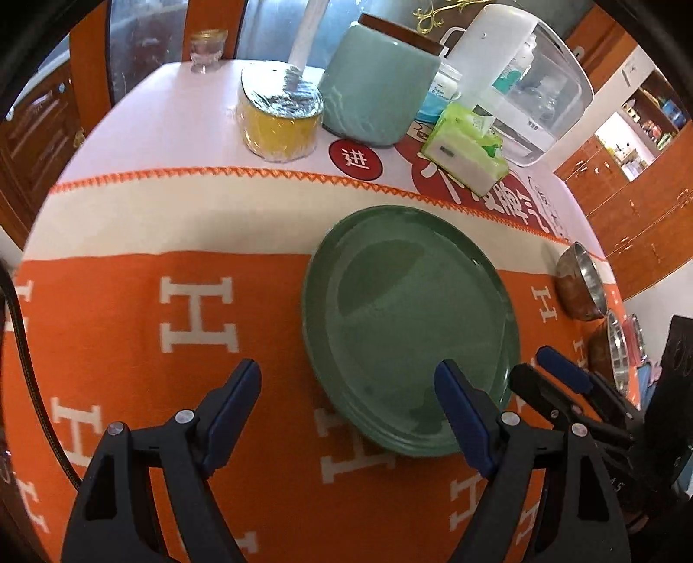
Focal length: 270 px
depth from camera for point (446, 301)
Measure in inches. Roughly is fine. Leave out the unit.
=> 7
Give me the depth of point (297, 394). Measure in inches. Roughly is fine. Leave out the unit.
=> 5
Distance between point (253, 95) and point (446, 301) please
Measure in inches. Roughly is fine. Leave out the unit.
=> 9
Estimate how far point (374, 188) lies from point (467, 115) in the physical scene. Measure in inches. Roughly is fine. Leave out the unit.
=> 7
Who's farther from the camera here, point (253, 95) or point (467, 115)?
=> point (467, 115)
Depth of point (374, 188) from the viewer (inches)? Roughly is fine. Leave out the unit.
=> 9
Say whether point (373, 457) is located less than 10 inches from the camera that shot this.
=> Yes
